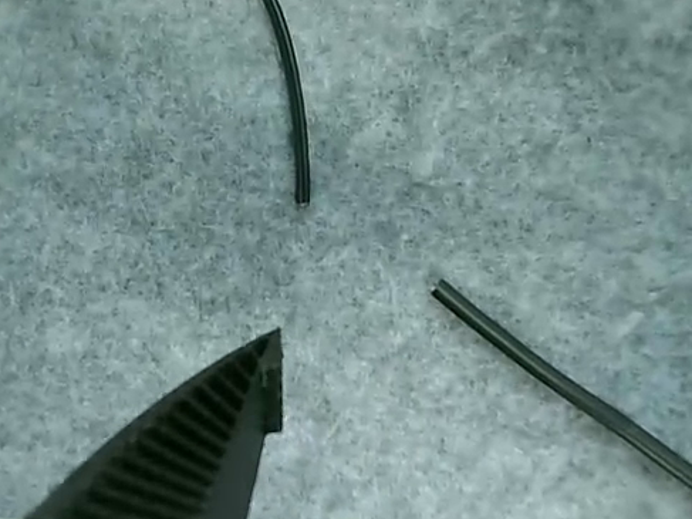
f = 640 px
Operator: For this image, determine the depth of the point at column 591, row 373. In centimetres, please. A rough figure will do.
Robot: 16 centimetres
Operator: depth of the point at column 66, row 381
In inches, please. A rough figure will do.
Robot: 7 inches
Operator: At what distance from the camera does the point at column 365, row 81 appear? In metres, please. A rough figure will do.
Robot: 0.17 metres
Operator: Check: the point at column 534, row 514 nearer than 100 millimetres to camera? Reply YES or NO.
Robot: NO
